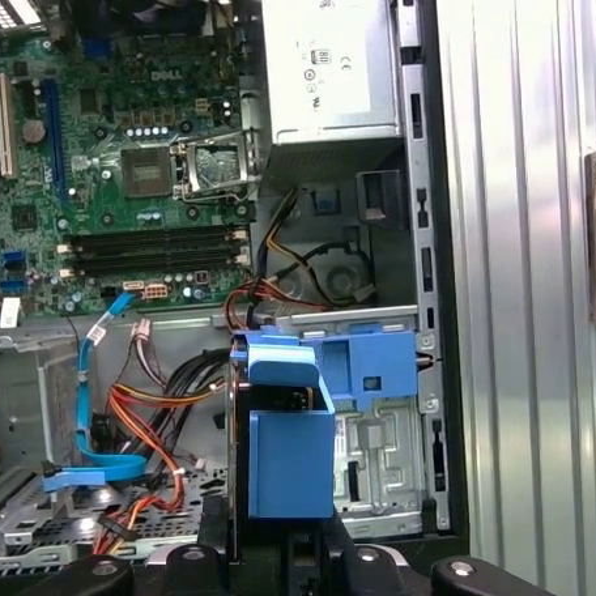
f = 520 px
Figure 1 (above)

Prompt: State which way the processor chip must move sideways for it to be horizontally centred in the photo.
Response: right

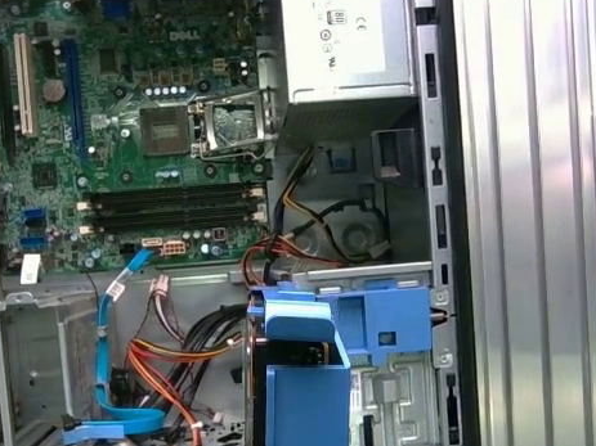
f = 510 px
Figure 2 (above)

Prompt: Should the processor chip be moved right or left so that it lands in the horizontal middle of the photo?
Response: right

